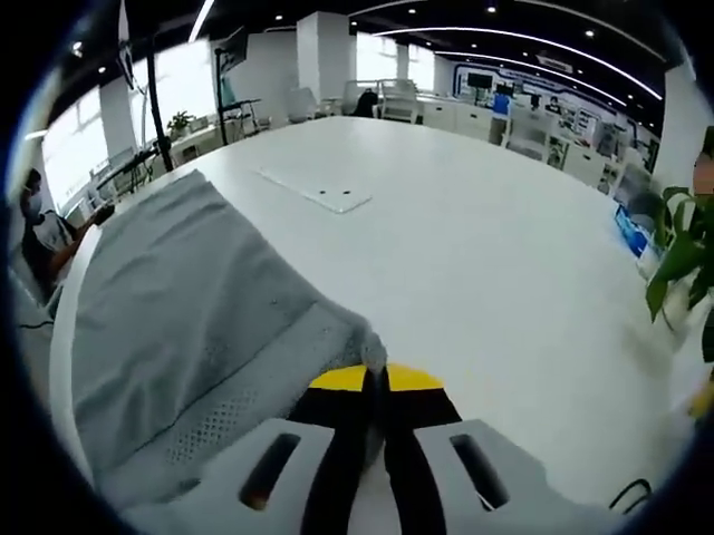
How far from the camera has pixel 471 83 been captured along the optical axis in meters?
3.979

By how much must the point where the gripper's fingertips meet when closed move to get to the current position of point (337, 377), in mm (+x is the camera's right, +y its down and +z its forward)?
(-26, -4, -34)

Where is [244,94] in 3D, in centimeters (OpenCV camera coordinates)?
(-242.4, -321.6, 323.3)

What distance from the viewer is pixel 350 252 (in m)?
0.224

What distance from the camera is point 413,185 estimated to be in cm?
33.6

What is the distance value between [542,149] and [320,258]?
2392 millimetres

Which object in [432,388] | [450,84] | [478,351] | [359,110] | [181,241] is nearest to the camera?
[432,388]

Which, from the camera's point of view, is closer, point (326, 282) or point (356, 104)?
point (326, 282)

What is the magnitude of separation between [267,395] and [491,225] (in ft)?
0.921

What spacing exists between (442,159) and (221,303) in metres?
0.458

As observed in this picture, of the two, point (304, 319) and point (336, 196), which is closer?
point (304, 319)

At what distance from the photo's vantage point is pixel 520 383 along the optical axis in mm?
120

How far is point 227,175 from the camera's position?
424mm

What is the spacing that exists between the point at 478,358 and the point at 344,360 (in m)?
0.091

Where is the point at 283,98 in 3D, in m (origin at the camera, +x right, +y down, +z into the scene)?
(-1.809, -3.396, 3.859)

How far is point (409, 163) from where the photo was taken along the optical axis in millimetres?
415

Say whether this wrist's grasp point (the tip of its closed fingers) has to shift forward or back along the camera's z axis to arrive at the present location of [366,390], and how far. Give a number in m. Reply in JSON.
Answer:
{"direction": "back", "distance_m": 0.040}

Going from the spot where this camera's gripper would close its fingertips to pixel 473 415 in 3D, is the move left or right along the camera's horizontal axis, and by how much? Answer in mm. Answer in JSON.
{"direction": "right", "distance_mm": 52}

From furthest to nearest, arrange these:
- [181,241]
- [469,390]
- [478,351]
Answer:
[181,241], [478,351], [469,390]

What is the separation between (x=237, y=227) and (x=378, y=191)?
196 mm

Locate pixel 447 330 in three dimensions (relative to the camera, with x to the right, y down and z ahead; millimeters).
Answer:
(56, 51, 158)

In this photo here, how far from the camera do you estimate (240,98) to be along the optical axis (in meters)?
3.225

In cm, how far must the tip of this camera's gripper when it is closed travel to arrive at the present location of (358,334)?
2.4

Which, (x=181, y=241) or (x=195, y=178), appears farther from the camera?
(x=195, y=178)

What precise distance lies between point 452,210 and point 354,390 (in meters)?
0.257

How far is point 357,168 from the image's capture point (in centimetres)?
38.9

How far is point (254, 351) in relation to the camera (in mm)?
137
